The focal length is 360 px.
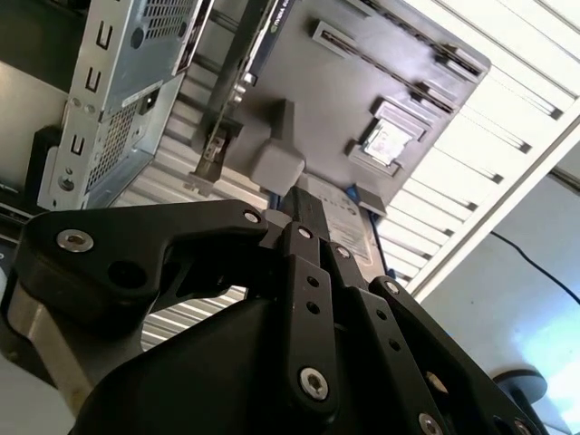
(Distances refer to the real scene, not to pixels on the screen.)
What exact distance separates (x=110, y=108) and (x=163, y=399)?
174 mm

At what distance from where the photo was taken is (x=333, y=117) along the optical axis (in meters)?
0.344

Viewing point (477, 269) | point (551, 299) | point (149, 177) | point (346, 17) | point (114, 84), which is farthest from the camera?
point (551, 299)

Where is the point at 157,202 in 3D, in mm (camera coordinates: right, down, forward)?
(-149, -16, 404)

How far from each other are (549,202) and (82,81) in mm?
1467

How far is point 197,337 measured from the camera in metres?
0.069

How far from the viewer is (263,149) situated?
0.727 feet

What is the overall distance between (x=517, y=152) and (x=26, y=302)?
1.393 ft

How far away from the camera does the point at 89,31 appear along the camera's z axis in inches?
6.33

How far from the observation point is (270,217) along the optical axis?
132mm

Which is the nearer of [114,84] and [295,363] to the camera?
[295,363]

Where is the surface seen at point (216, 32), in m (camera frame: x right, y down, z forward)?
(-0.064, -0.163, 0.313)

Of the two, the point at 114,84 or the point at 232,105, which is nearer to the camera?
the point at 114,84

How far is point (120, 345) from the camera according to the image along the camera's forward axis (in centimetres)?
6.7

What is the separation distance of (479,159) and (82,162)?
1.186ft

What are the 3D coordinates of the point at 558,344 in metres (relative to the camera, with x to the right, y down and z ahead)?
(1.325, 0.629, 1.744)

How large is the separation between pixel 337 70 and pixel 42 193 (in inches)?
9.84

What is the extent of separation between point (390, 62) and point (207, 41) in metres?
0.164

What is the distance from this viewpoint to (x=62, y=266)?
0.208 feet

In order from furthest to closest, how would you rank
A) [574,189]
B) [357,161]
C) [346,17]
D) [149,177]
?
[574,189]
[149,177]
[357,161]
[346,17]

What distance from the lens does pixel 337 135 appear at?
353mm

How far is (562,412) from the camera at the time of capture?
2042 mm

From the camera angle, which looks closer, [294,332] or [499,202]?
[294,332]
